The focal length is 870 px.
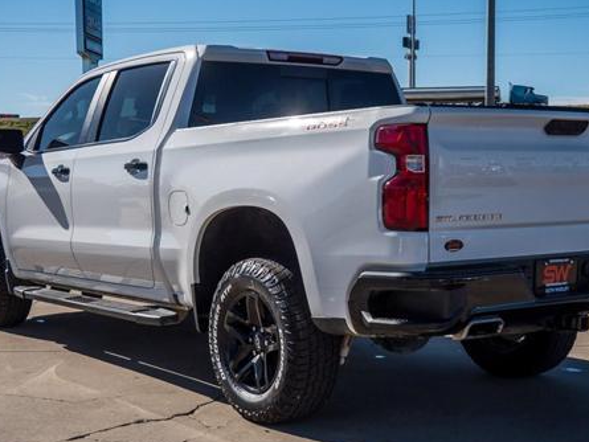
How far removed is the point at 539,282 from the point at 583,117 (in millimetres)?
868

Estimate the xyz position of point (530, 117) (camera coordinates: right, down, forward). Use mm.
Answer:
(1110, -490, 4036)

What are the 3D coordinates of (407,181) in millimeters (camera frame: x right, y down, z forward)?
(485, -168, 3712)

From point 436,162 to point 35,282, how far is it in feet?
12.9

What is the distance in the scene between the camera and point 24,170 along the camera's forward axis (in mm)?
6573

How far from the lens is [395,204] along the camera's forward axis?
373cm

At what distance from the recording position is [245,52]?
17.9 ft

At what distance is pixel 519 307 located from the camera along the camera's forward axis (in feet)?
12.9

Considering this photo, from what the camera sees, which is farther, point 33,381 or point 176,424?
point 33,381

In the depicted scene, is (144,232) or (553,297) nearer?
(553,297)

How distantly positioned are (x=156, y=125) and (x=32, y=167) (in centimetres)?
166

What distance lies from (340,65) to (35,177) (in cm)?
241

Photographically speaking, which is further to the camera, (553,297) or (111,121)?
(111,121)

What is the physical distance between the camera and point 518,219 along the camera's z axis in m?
4.00

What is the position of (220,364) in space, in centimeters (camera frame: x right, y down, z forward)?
(-40, 78, 473)

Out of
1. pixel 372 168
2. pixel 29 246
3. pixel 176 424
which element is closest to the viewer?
pixel 372 168

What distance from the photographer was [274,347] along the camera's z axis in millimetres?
4428

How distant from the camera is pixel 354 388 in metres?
5.27

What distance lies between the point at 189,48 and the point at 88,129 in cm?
110

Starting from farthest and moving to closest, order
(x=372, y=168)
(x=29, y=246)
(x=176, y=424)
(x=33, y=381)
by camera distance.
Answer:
(x=29, y=246) → (x=33, y=381) → (x=176, y=424) → (x=372, y=168)

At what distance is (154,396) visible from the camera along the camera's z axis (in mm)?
5111

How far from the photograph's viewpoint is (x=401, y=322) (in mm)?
3747

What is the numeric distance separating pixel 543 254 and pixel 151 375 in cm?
276
